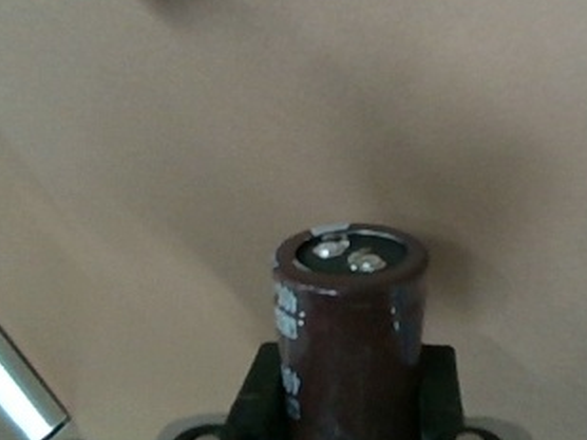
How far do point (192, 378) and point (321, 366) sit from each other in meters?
0.086

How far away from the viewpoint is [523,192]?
0.521 feet

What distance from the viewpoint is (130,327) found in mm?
214

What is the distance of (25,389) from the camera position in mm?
233

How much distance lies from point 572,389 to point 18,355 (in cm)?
15.8

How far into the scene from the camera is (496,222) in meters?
0.164

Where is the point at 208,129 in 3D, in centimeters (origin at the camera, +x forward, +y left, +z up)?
(18.3, 2.0, 2.2)

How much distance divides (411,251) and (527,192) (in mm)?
36

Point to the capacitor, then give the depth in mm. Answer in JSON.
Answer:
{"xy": [350, 384], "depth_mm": 134}

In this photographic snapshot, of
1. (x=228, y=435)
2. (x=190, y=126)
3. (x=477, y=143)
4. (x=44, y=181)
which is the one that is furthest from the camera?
(x=44, y=181)

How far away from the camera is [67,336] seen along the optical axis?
0.736ft

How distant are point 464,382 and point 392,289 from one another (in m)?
0.065

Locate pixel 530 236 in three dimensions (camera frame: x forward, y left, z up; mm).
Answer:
(162, -53, -4)

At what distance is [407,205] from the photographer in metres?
0.170

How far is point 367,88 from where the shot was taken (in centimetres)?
16.4

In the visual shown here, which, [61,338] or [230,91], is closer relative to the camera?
[230,91]

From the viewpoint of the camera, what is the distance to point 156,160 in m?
0.191
